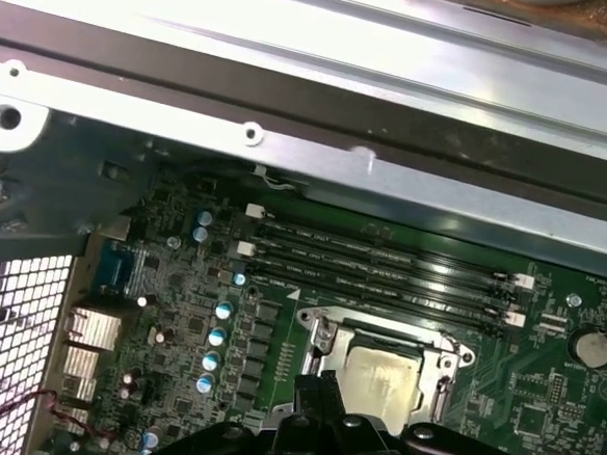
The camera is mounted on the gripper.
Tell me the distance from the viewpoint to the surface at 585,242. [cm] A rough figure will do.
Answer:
8 cm
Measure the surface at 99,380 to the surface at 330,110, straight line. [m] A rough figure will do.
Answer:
0.20 m
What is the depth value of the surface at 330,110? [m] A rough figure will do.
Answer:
0.08 m
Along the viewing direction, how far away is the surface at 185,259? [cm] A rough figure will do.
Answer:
23 cm
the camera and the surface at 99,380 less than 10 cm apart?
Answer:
No
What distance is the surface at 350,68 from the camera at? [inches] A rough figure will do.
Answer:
10 in
